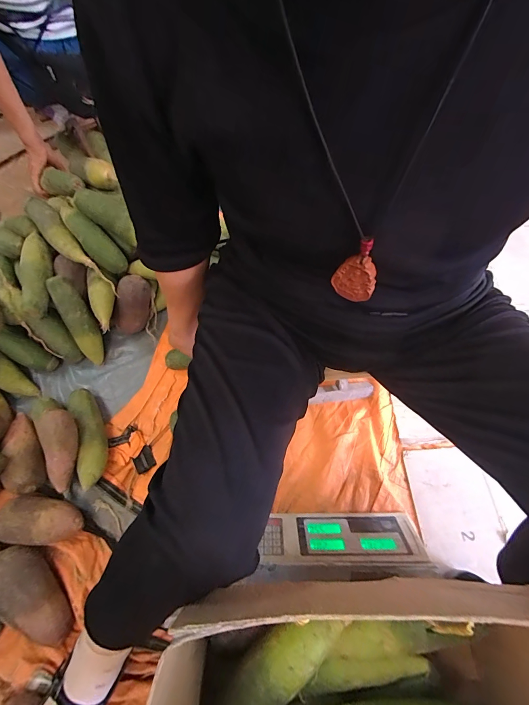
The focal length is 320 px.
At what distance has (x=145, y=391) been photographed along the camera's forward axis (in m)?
0.699

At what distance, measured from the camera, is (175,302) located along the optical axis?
0.482 meters

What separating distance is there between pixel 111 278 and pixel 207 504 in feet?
1.958

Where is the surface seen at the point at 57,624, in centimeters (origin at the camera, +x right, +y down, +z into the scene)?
(-32.3, 42.4, 49.4)

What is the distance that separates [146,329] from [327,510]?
1.826 ft

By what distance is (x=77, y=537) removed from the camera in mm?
560

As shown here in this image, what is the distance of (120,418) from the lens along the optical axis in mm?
673

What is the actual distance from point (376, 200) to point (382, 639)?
0.430 m

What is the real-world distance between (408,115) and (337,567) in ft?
1.759

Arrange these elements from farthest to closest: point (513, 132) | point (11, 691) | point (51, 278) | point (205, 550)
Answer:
point (51, 278) → point (11, 691) → point (205, 550) → point (513, 132)

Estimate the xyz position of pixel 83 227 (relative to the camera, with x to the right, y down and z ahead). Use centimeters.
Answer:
(-37.9, -26.1, 66.6)

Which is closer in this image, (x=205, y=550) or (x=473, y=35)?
(x=473, y=35)

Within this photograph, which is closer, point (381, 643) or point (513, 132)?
point (513, 132)

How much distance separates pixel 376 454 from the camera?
64.0cm

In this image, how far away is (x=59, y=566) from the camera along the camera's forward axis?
54.5 centimetres

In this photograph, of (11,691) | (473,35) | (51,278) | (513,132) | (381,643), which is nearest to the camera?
(473,35)

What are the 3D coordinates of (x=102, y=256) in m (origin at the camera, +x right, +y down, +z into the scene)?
(-0.343, -0.203, 0.672)

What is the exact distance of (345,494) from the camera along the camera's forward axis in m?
0.609

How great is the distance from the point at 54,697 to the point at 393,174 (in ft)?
2.231

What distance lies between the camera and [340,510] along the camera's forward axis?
1.958 ft

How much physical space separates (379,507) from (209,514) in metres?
0.457

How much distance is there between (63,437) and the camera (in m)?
0.564
